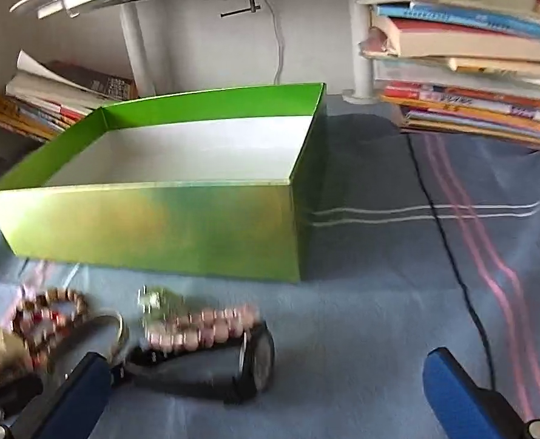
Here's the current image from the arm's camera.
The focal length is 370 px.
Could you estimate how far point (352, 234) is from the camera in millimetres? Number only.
268
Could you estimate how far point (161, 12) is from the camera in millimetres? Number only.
549
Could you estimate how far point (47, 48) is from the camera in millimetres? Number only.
591
